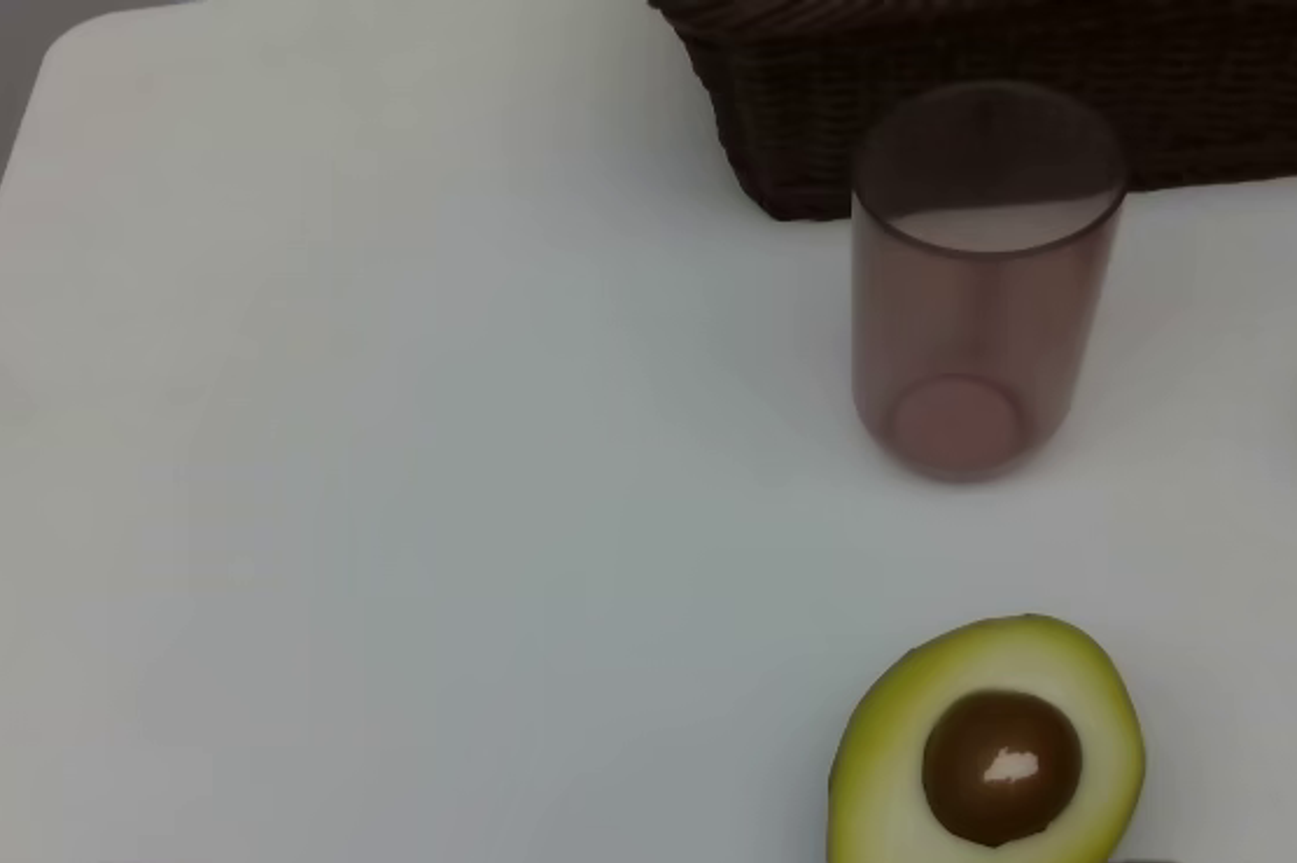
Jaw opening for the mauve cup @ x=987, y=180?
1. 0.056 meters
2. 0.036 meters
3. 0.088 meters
1. 0.056 meters
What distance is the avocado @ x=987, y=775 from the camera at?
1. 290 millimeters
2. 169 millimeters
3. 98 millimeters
1. 290 millimeters
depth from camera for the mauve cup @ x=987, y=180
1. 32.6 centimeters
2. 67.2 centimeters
1. 32.6 centimeters
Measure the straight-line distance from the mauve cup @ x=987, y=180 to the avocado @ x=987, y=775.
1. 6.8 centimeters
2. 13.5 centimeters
2. 13.5 centimeters
